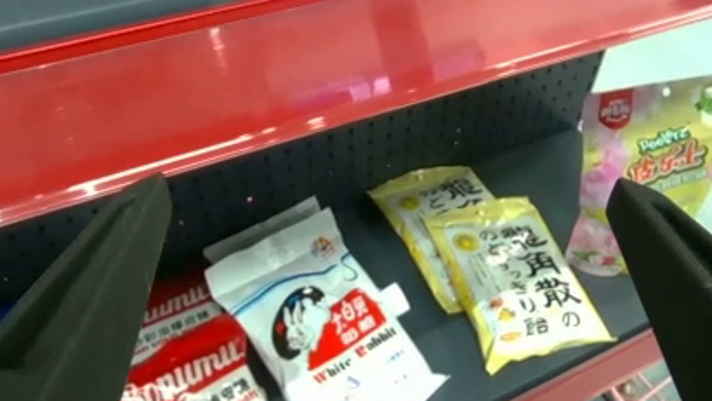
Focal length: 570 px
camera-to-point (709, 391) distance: 3.6 inches
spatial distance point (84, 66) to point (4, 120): 0.9 inches
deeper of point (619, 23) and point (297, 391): Point (297, 391)
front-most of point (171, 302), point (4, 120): Point (4, 120)
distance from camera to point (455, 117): 26.9 inches
